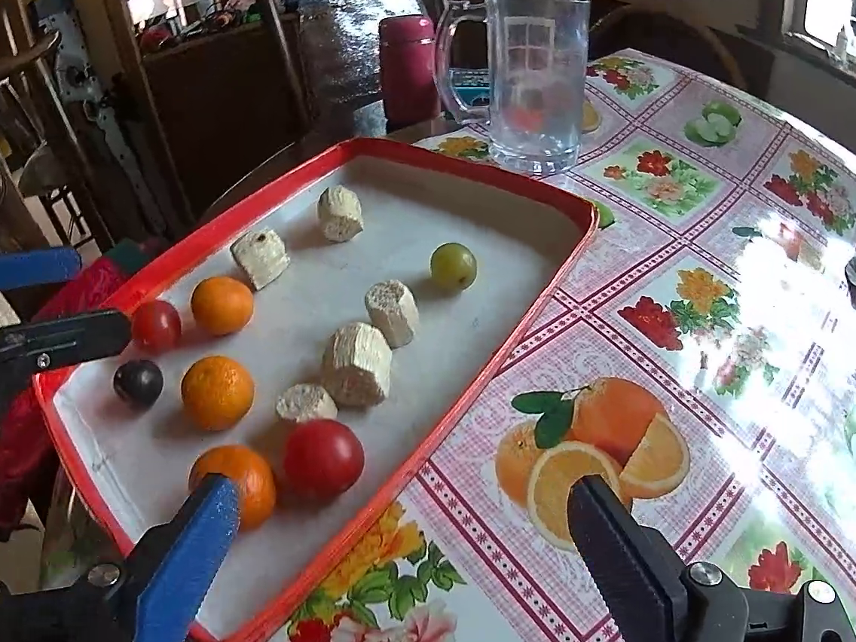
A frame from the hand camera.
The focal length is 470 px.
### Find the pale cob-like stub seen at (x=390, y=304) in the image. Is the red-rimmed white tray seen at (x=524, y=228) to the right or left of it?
Right

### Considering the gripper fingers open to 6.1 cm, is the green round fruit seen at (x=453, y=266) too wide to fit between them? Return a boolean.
False

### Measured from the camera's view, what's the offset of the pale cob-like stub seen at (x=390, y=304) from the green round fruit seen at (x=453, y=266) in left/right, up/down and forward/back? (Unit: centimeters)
3.3 cm to the left; 2.3 cm down; 2.7 cm back

